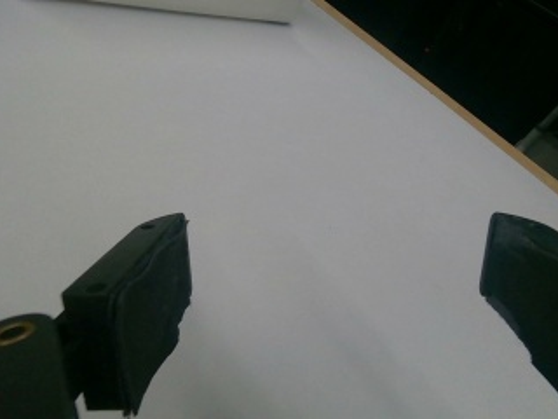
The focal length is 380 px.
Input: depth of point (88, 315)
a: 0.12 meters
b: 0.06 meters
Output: b
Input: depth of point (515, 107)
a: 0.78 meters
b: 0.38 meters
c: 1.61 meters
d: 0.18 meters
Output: c
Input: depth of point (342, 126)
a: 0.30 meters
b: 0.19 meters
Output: a
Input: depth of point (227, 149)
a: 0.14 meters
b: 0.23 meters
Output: b
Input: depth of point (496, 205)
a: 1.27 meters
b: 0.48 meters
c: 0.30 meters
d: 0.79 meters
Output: c
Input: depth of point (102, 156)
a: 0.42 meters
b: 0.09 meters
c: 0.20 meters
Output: c
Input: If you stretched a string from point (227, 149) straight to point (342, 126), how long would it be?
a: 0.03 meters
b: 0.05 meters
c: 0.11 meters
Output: c
